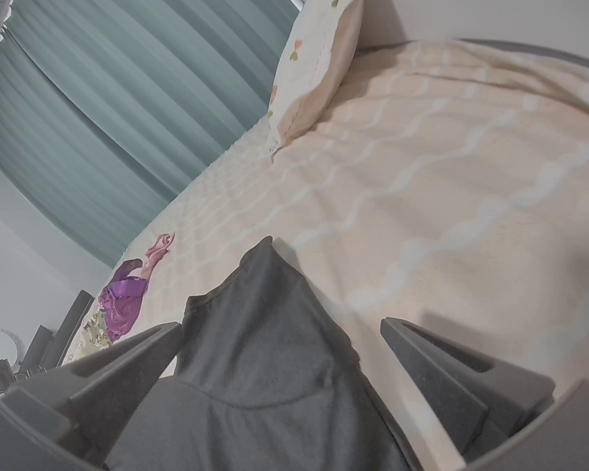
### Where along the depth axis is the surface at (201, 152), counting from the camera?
Close to 1387 mm.

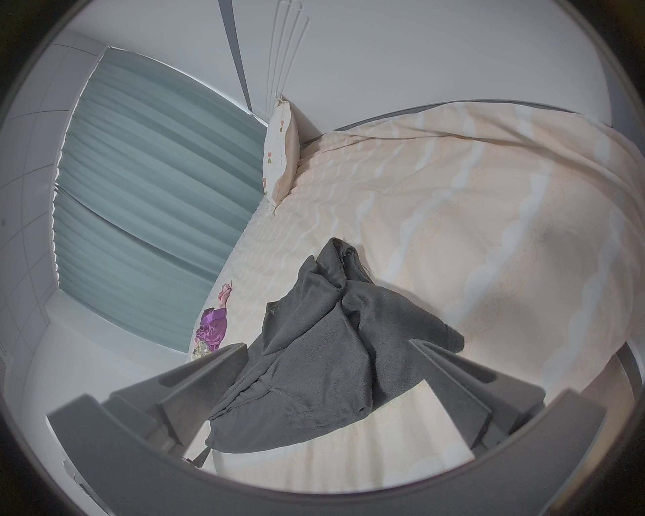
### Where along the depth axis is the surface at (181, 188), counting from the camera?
Close to 1246 mm.

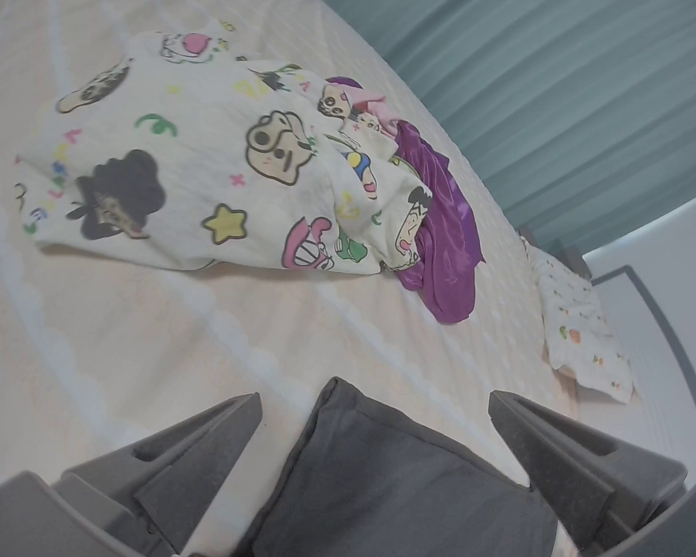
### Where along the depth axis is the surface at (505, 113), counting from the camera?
Close to 989 mm.

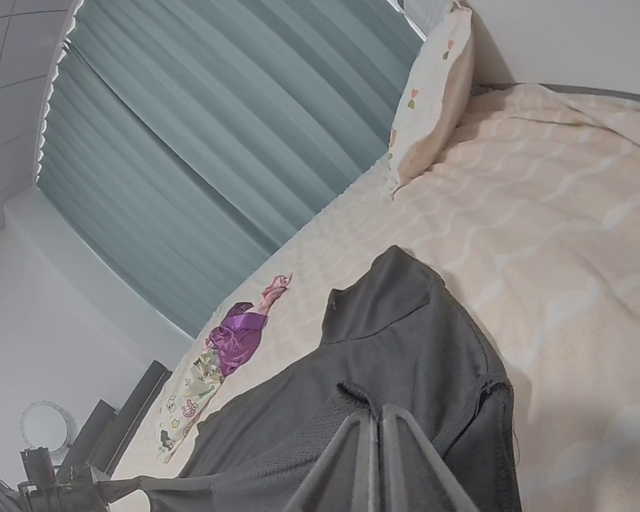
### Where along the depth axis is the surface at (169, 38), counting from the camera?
Close to 1416 mm.

